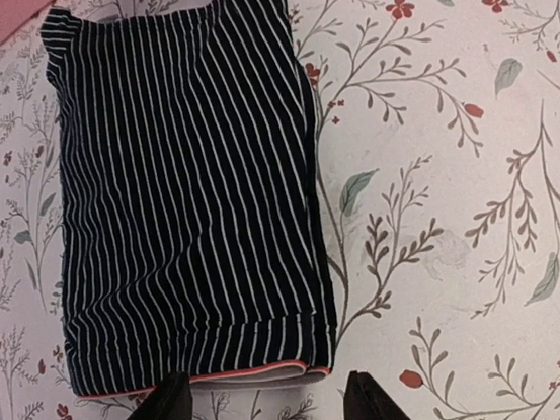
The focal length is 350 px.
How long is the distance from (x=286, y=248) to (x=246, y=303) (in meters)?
0.03

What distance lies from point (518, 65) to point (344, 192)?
125mm

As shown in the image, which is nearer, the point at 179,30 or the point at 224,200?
the point at 224,200

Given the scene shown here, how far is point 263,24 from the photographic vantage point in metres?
0.19

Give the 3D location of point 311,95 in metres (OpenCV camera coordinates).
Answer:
(0.017, -0.061, 0.177)

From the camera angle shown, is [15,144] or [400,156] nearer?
[400,156]

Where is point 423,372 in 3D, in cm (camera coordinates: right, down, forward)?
(6.5, 7.3, 13.4)

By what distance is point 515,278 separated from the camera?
0.13 metres

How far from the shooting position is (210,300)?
6.27 inches

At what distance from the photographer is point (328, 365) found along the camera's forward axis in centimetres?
14.0

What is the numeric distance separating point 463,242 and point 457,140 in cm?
5.0

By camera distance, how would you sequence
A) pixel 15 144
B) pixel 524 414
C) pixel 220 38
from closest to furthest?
pixel 524 414
pixel 220 38
pixel 15 144

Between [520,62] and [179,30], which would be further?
[179,30]

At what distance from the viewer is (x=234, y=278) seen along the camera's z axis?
15.9 centimetres

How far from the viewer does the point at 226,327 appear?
151 mm

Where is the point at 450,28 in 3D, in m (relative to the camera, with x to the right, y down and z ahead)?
(0.098, -0.104, 0.163)

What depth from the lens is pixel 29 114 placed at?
258 mm

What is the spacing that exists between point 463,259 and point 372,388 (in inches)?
3.45

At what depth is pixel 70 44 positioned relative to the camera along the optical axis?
0.20 meters

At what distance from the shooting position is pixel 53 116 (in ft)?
0.80

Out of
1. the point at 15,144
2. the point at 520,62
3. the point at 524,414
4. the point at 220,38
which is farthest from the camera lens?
the point at 15,144

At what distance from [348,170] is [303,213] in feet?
0.10
